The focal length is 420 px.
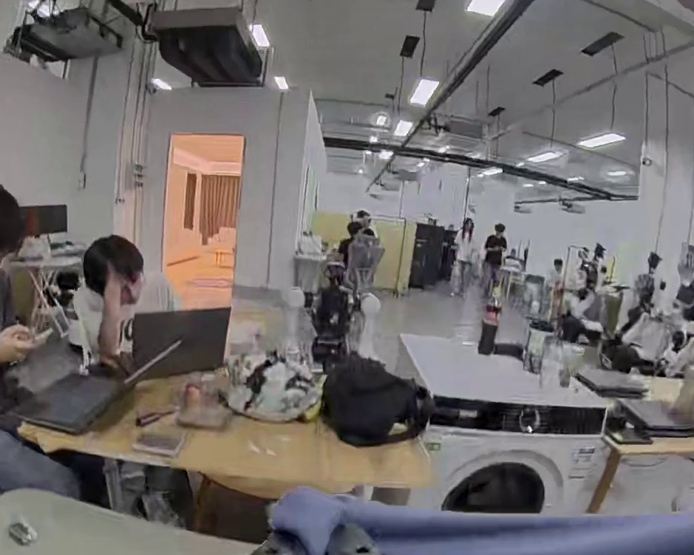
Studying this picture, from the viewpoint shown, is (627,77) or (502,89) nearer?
(627,77)

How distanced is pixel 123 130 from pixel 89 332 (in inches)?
184.27

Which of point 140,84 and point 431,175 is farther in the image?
point 431,175

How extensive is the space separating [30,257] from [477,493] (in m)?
4.045

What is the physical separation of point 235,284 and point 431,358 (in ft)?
15.788

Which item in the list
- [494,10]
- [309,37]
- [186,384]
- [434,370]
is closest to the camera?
[186,384]

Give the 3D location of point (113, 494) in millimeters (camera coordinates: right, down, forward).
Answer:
(-707, 644, 1022)

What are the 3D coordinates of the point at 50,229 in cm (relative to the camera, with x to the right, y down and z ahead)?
(-347.0, -69.3, 417.7)

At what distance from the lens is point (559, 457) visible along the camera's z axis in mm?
1079

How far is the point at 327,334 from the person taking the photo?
7.610ft

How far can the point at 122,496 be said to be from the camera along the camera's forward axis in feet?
3.533

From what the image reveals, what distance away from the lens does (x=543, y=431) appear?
3.504 ft

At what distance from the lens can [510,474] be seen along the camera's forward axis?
1117 mm

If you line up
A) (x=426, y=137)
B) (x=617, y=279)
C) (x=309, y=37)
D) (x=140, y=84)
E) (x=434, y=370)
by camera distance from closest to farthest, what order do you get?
1. (x=434, y=370)
2. (x=140, y=84)
3. (x=617, y=279)
4. (x=309, y=37)
5. (x=426, y=137)

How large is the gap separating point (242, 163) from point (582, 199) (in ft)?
20.731

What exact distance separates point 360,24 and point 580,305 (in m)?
5.864

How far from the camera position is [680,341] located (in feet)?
11.047

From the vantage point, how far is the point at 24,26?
3444mm

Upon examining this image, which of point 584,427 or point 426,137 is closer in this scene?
point 584,427

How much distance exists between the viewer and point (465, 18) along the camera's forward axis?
6231mm

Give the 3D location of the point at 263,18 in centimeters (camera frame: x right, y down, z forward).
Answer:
(-132.3, -454.9, 643.0)

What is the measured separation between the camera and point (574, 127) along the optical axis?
7.227 m

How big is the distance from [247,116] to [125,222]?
223.0 cm
